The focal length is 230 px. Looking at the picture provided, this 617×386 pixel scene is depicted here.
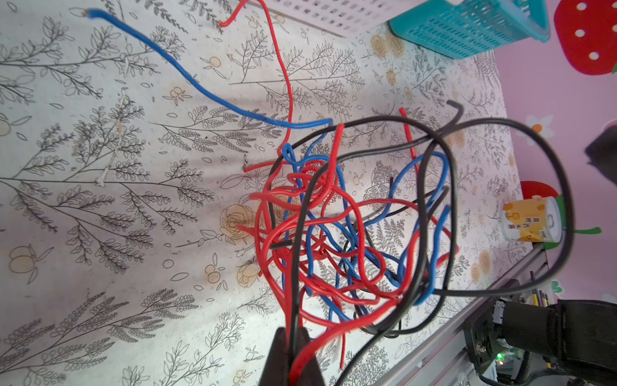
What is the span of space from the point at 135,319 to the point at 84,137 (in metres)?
0.11

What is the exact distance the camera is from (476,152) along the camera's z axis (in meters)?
0.44

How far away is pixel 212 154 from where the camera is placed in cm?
17.6

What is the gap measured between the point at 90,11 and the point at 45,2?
21 millimetres

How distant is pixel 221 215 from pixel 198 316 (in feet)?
0.22

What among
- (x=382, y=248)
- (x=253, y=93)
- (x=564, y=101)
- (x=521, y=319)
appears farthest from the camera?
(x=564, y=101)

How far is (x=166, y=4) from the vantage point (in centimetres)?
17.4

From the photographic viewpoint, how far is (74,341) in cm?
11.7

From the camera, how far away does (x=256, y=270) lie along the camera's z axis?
0.595 ft

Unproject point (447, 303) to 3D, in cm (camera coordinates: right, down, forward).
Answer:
(19.3, 14.5, 33.0)

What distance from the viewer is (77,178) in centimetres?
12.9

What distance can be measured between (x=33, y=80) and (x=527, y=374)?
2.311ft

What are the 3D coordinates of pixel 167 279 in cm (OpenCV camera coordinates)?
(-9.5, 5.5, 14.6)

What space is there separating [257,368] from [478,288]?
375 millimetres

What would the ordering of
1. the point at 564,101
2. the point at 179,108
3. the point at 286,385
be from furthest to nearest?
the point at 564,101, the point at 179,108, the point at 286,385

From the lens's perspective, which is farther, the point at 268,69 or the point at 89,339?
the point at 268,69

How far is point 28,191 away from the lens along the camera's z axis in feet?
0.38

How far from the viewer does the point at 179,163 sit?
0.530ft

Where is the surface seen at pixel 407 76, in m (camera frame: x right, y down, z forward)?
(0.137, -0.151, 0.346)

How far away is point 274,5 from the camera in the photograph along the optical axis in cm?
21.0

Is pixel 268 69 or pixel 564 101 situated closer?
pixel 268 69

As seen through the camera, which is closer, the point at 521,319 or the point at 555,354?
the point at 555,354

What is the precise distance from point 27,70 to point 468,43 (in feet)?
1.58
